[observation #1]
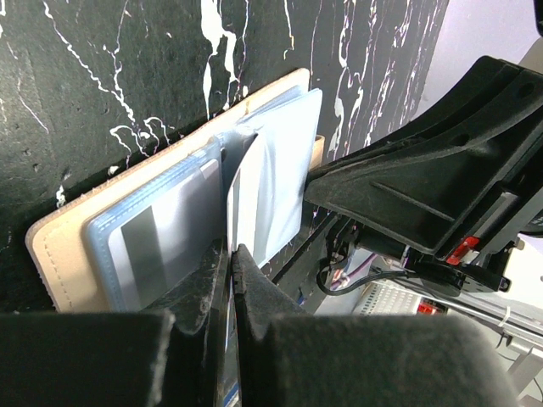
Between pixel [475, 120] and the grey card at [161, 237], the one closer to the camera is the grey card at [161, 237].
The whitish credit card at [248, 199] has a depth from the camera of 6.4 in.
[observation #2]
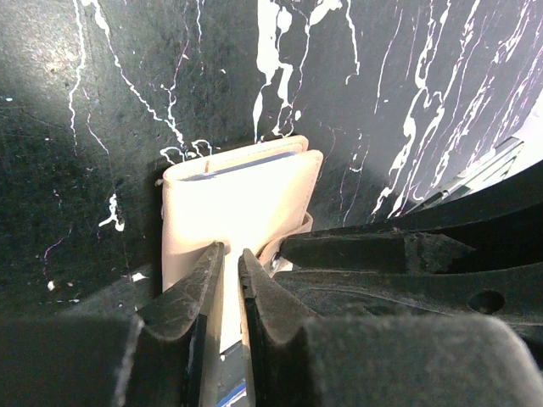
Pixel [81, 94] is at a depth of 3.7 in.
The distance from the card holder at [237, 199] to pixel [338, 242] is 2.0 in.
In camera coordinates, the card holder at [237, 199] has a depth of 5.8 in.
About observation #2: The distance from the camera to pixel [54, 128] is 3.7 in.
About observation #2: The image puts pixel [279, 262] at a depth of 7.3 in.
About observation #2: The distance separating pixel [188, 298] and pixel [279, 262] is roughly 4.0 in.
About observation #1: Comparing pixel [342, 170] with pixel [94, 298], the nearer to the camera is pixel [94, 298].
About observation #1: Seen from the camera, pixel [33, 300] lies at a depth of 3.8 in.
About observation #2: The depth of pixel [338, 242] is 6.5 in.
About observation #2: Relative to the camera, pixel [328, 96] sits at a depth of 7.0 in.
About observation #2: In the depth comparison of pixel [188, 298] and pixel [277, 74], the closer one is pixel [188, 298].
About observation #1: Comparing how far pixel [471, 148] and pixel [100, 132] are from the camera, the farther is pixel [471, 148].
